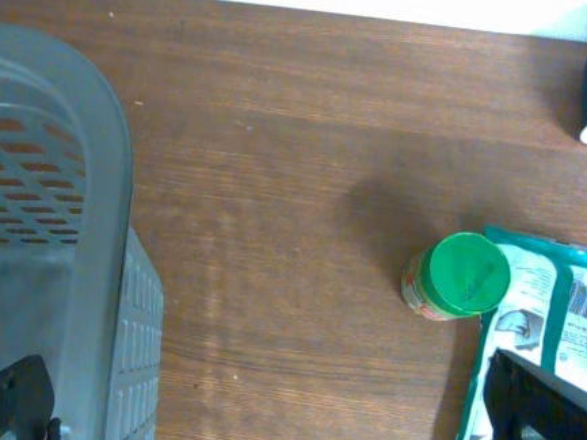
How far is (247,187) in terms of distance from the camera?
46.2 cm

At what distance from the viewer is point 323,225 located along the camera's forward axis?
0.454 m

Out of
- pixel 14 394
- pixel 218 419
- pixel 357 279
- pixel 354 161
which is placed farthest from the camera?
pixel 354 161

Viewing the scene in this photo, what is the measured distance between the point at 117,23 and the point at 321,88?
25.7 cm

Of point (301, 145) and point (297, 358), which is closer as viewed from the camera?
point (297, 358)

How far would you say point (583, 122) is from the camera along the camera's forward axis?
50.4 cm

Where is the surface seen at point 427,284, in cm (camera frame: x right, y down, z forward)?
(11.1, 5.4, 37.0)

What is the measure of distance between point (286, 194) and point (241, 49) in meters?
0.188

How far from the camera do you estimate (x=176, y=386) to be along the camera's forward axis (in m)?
0.399

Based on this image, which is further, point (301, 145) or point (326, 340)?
point (301, 145)

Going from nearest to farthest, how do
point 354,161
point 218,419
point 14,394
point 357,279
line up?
point 14,394, point 218,419, point 357,279, point 354,161

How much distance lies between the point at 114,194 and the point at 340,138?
355mm

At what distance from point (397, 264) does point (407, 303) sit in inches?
1.56

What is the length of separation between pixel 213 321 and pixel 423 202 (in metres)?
0.247

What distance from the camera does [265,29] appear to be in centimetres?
52.4

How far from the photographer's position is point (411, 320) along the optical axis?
431 millimetres

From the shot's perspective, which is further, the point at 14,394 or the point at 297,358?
the point at 297,358

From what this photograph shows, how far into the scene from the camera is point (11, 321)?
388mm

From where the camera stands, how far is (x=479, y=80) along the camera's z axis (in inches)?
20.37

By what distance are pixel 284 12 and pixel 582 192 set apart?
0.392 meters

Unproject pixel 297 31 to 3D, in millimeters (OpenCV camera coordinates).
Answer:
(4, -224, 525)

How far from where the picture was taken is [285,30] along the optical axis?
1.721 ft

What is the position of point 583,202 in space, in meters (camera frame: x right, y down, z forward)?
(0.307, -0.019, 0.479)
